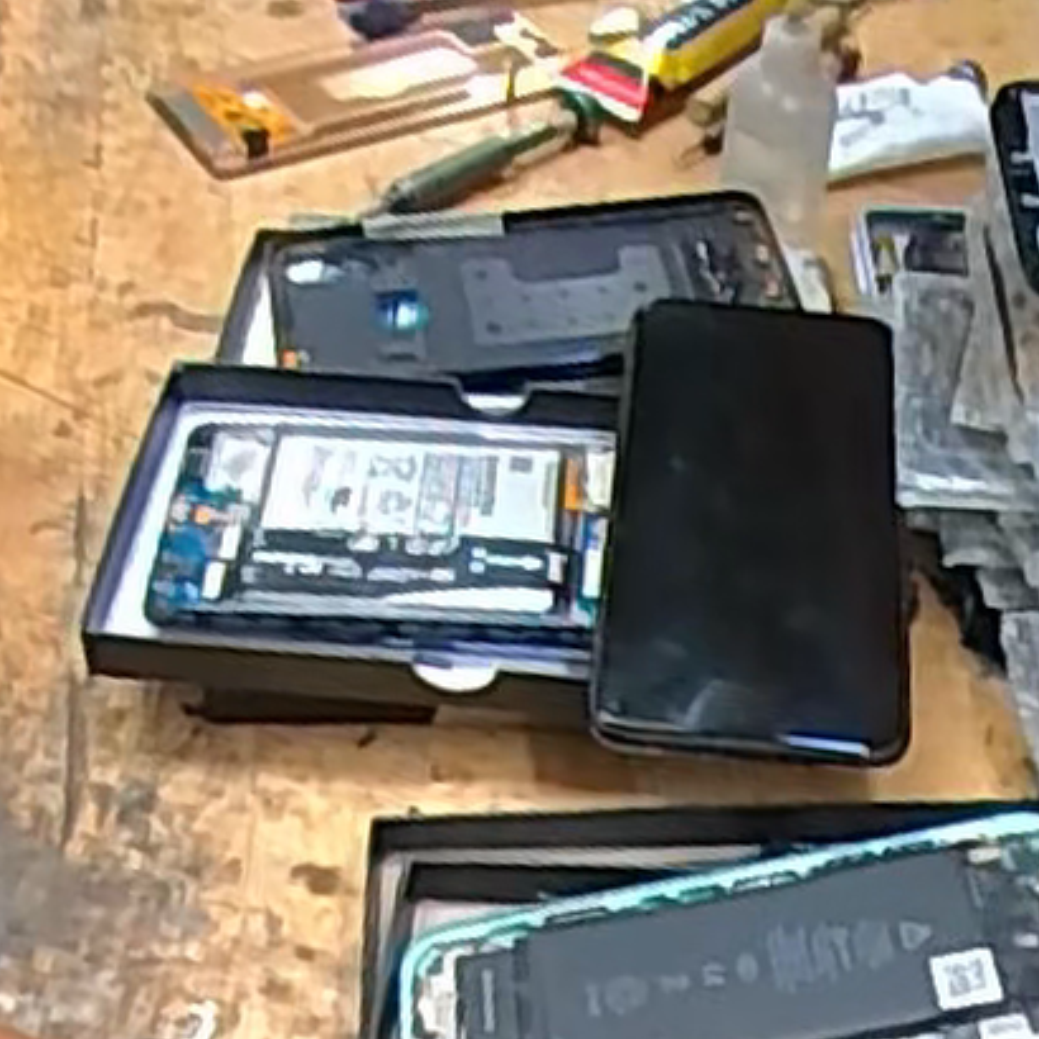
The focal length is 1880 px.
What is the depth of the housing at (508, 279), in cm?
59.2
